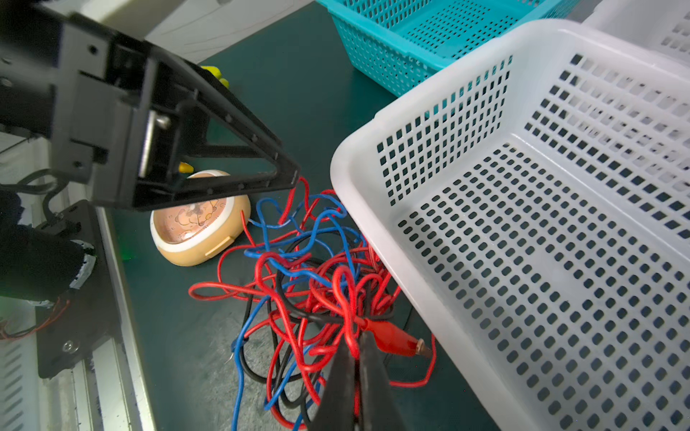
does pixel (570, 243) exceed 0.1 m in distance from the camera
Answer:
yes
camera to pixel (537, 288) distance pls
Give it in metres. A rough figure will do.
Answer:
I'd estimate 0.22 m.
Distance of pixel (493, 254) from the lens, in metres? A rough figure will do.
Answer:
It's roughly 0.24 m from the lens.
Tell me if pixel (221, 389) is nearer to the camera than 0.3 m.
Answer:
yes
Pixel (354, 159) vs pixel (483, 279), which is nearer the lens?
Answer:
That's pixel (354, 159).
